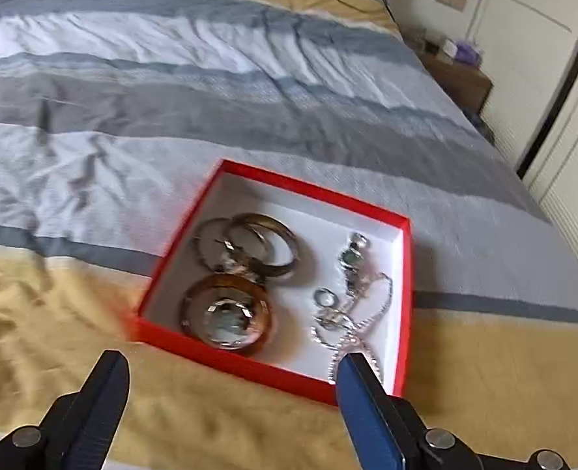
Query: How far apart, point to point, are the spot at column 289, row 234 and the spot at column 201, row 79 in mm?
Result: around 362mm
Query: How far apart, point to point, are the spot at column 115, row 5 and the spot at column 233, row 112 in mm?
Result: around 684mm
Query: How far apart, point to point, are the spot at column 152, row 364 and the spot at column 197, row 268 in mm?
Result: around 102mm
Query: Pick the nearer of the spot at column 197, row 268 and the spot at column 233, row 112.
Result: the spot at column 197, row 268
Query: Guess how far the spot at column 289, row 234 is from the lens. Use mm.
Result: around 388mm
